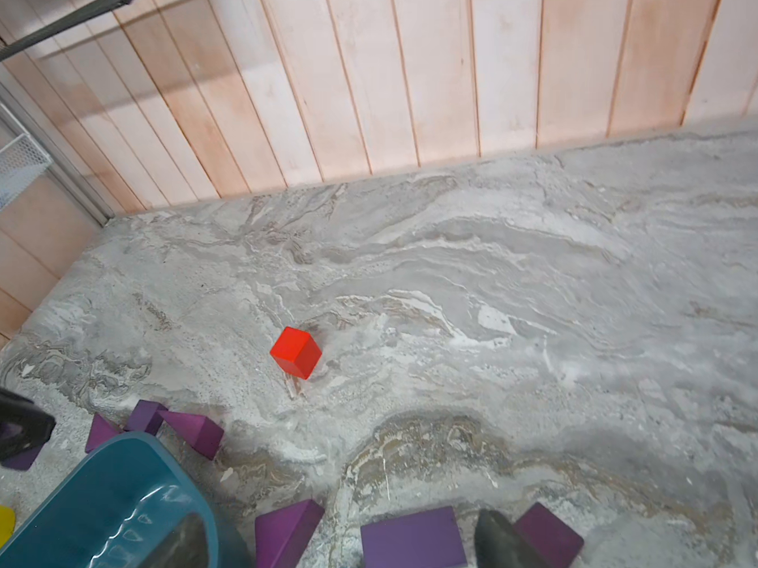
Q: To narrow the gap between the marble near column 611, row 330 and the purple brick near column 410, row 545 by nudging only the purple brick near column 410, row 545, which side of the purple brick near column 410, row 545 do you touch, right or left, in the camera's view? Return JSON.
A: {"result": "left"}
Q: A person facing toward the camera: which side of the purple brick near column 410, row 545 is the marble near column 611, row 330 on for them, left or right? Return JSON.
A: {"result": "left"}
